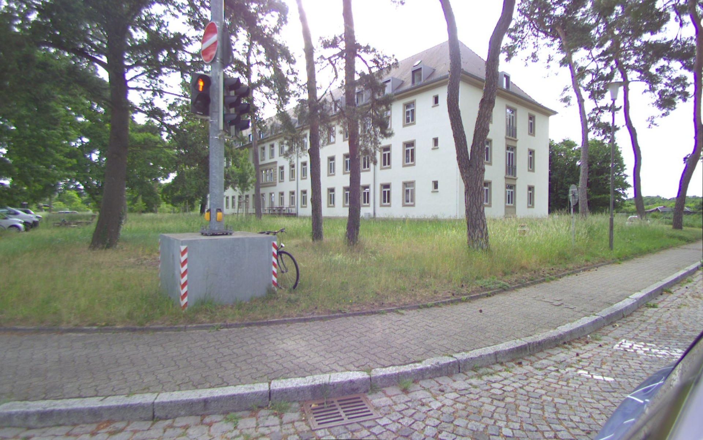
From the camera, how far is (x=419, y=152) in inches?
1250

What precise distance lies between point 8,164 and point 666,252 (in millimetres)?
30236

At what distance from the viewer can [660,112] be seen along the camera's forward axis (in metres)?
28.0

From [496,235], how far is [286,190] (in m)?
42.4

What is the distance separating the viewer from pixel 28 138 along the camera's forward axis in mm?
19979

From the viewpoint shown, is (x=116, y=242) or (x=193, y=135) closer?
(x=116, y=242)

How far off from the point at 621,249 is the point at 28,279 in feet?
49.1

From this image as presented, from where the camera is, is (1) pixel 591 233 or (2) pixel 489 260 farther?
(1) pixel 591 233

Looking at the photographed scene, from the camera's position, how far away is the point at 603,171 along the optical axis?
75.3 metres

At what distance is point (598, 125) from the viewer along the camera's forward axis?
60.8 ft

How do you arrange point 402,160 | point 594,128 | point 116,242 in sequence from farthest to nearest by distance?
point 402,160, point 594,128, point 116,242

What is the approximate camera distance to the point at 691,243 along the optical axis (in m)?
17.4

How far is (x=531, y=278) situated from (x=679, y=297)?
2.55 meters

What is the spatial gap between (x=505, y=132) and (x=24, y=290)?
34.3 m

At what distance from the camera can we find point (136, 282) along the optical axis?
241 inches

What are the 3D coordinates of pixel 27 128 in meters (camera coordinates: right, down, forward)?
(-18.55, -4.84, 21.10)

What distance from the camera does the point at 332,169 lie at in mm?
41869

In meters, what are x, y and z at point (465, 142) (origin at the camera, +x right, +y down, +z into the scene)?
(3.27, -1.94, 9.96)

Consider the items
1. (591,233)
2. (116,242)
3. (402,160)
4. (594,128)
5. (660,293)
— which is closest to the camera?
(660,293)

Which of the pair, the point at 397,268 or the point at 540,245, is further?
the point at 540,245

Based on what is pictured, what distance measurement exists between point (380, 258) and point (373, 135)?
3066 millimetres

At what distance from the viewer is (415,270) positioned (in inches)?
302

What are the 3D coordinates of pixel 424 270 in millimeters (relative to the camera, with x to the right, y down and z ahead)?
(1606, 1099, 7556)
